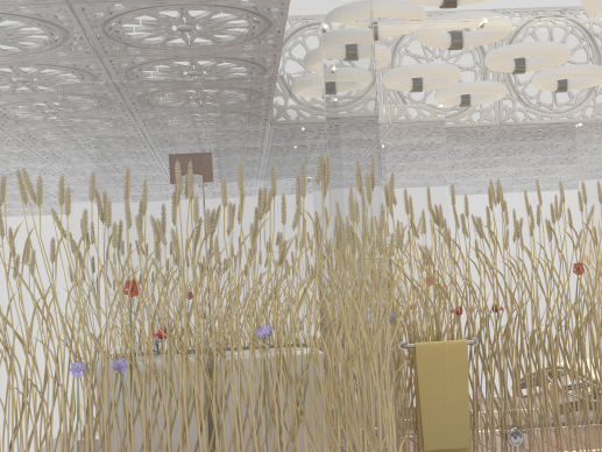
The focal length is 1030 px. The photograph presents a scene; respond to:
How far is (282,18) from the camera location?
4360mm

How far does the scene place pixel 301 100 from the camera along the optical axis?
4340 mm

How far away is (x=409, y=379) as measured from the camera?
5.53 metres

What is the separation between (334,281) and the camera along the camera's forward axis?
429 cm

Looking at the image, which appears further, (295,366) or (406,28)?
(406,28)

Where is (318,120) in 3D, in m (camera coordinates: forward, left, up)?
(4.34, -0.07, 0.44)

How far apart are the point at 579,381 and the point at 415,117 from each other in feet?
5.57

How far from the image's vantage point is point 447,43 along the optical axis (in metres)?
5.68

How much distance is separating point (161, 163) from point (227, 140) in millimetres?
290

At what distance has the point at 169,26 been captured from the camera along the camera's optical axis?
4330mm

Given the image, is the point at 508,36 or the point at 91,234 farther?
the point at 508,36

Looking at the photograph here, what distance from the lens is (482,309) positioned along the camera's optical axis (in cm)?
558

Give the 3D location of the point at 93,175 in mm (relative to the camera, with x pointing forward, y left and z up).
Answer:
(4266, 849, 206)

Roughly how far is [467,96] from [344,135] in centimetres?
154

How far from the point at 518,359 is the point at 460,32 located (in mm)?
1811

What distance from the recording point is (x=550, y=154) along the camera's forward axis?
5.67m

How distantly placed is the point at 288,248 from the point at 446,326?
5.23ft

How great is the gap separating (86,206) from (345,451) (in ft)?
4.82

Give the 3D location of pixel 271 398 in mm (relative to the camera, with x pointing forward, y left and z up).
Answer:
(4243, 121, -716)

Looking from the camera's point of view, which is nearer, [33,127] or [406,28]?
[33,127]

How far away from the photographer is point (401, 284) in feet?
18.3
